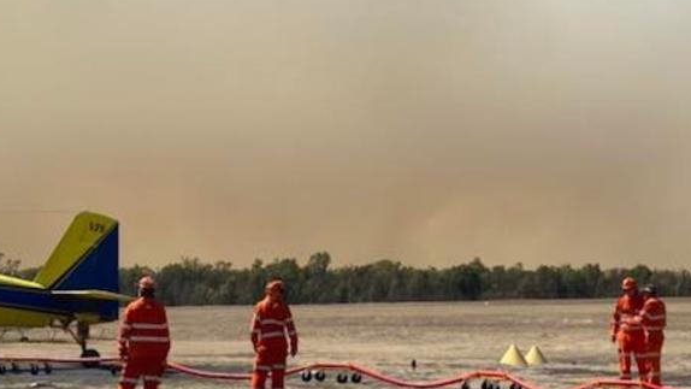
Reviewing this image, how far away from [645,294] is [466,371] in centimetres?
664

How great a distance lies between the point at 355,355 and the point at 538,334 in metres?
16.9

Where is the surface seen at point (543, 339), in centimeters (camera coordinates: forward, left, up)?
(4471, -683, -497)

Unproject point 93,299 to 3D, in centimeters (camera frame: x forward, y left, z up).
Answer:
(2705, 533, -221)

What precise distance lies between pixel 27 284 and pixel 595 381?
11.3m

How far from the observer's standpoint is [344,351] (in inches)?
1417

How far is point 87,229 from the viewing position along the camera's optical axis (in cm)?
2754

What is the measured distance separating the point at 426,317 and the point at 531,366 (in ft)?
137

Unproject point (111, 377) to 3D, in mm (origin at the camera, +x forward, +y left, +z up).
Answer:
(23514, 4292, -3346)

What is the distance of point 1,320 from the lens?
25.0 m

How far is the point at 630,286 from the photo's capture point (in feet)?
70.8

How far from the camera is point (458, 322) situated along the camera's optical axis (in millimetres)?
61620

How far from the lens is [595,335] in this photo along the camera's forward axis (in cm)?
4817

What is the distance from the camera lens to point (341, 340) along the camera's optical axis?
43708 mm

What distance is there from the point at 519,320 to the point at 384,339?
820 inches

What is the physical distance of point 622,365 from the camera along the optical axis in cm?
2153

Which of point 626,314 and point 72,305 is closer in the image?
point 626,314

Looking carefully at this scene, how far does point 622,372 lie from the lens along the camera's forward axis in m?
21.4

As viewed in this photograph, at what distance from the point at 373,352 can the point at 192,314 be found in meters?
45.6
